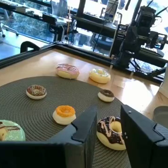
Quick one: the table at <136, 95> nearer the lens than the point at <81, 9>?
Yes.
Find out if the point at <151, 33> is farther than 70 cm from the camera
No.
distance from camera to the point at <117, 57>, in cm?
83.4 cm.
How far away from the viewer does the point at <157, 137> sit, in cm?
5.8 cm.
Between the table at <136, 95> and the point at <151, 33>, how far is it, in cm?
23.7 cm.
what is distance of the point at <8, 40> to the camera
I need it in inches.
150.2 in.
